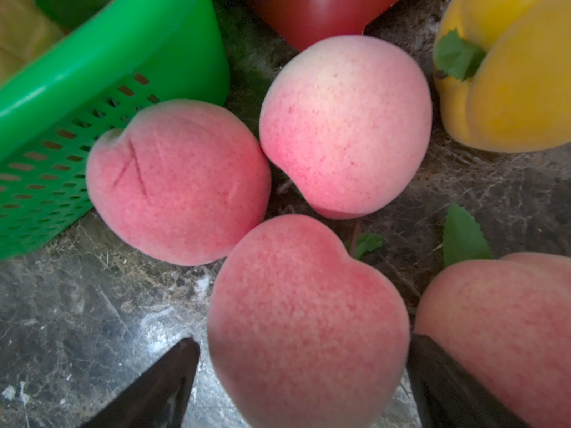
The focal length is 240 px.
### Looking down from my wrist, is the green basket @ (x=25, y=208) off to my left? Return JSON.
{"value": true}

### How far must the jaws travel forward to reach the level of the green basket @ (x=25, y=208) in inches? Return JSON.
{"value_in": 1.6}

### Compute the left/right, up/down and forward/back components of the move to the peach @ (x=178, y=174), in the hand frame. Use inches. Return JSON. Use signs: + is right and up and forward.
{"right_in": -1.8, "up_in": 2.4, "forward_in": 0.8}

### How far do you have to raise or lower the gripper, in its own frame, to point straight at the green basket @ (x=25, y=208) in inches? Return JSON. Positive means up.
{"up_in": 1.5}

